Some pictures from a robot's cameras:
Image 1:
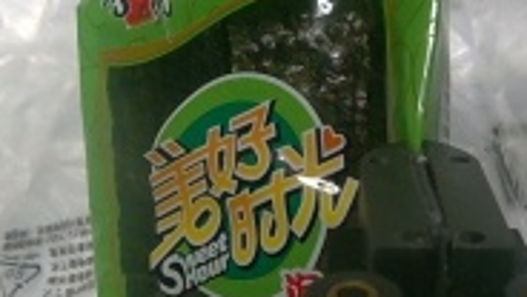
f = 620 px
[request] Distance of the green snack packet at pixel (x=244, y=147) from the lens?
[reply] Estimated at 13 cm.
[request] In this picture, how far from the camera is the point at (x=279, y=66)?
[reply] Its depth is about 12 cm.
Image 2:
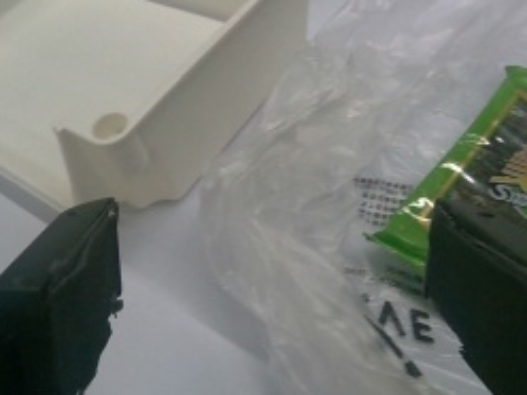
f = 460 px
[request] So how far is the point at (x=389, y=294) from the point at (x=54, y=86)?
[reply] They're about 28 cm apart.
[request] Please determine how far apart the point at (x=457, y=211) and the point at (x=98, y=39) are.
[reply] It comes to 34 cm.
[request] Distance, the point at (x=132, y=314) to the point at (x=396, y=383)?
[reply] Just about 13 cm.
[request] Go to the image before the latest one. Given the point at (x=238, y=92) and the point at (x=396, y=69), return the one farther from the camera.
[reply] The point at (x=238, y=92) is the more distant one.
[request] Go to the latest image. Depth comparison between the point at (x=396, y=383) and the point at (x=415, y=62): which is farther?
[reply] It would be the point at (x=415, y=62).
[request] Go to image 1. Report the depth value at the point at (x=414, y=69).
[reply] Approximately 11 cm.
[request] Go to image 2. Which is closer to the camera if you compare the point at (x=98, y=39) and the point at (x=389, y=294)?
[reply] Looks like the point at (x=389, y=294).
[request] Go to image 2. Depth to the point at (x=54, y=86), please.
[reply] 34 cm, roughly.
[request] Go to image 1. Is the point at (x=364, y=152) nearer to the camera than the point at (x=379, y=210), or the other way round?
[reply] Looks like the point at (x=379, y=210).
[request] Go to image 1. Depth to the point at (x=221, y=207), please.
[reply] The depth is 13 cm.
